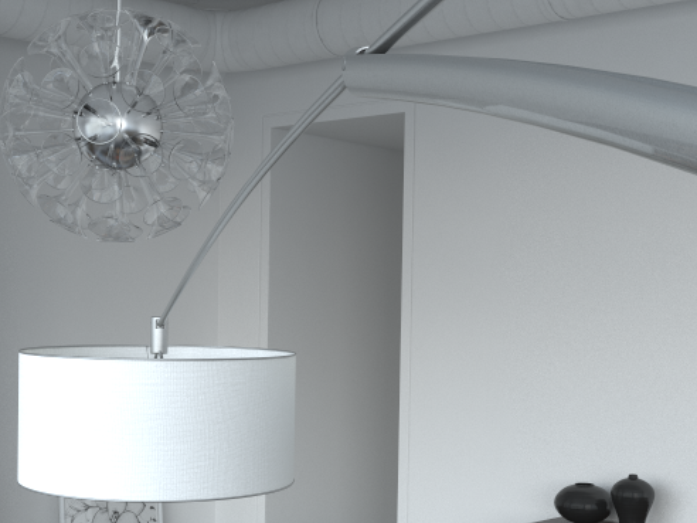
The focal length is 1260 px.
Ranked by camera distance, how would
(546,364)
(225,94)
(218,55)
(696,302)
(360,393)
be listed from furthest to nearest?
1. (360,393)
2. (218,55)
3. (546,364)
4. (696,302)
5. (225,94)

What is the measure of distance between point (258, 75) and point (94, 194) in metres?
4.17

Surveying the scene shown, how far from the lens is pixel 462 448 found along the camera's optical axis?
19.2ft

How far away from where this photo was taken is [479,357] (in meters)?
5.81

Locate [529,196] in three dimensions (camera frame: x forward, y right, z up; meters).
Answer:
(5.65, 0.80, 0.29)

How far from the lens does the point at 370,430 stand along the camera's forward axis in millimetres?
7393

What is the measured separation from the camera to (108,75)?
2.75m

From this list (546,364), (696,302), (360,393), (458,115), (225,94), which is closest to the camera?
(225,94)

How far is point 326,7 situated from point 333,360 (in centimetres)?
214

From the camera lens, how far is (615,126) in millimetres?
428

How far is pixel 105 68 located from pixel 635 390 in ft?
10.3

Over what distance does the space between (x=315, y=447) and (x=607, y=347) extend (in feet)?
7.33

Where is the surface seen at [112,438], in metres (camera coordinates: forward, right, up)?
(1.75, -0.33, -0.25)

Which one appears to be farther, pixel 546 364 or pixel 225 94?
pixel 546 364

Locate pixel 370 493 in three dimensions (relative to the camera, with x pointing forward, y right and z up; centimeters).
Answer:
(739, 13, -138)

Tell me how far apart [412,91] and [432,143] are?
213 inches

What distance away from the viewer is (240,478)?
1.80 metres

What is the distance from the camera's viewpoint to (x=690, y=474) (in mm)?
5070

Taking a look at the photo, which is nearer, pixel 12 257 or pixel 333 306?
pixel 12 257

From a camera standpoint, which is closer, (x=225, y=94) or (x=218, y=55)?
(x=225, y=94)

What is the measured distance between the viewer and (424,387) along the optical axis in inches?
237

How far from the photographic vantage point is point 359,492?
7316 mm

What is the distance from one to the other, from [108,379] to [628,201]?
3.89 meters
